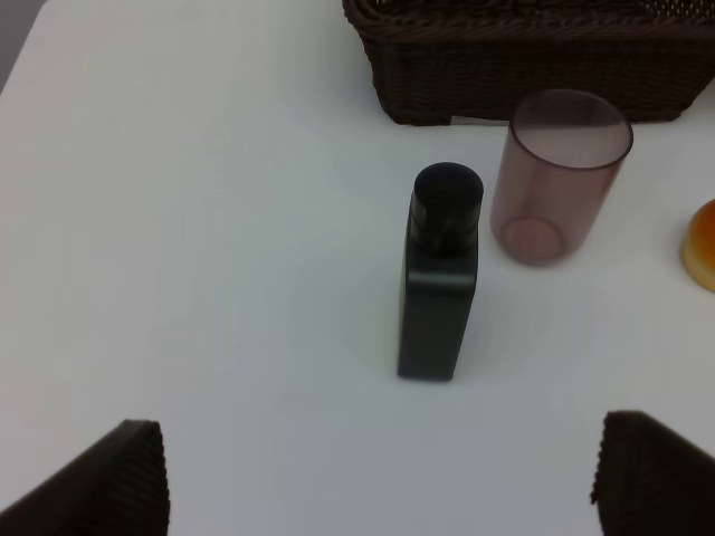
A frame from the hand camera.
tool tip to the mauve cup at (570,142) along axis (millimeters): 295
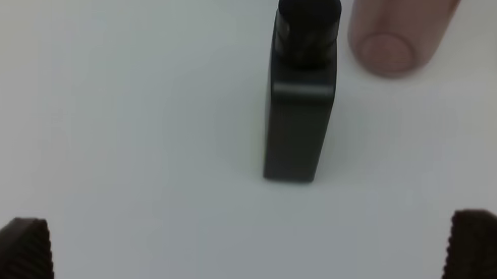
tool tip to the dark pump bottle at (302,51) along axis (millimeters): 184
